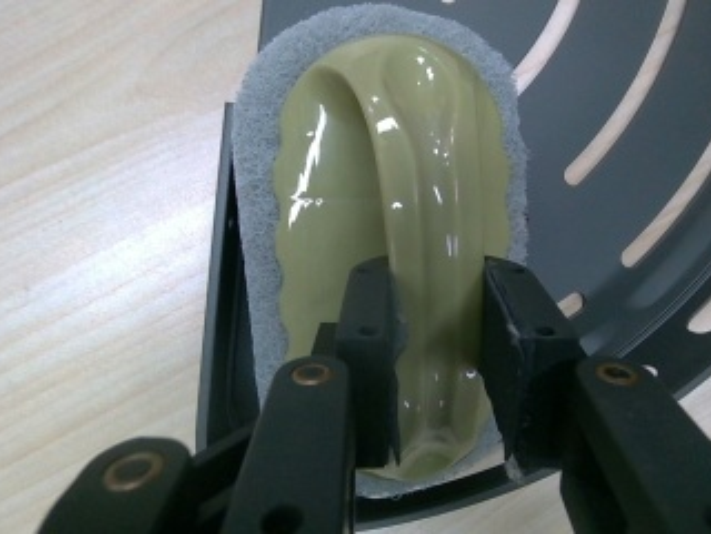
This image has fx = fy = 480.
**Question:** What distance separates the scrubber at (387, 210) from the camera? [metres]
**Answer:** 0.094 metres.

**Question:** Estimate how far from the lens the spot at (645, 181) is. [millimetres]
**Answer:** 180 millimetres.

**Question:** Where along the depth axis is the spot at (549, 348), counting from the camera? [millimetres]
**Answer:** 74 millimetres.

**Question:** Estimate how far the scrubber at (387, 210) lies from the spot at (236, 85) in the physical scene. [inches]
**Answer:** 4.0 inches.

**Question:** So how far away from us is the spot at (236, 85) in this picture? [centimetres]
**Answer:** 17.0 centimetres.

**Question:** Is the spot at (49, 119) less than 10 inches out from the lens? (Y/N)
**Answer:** Y.

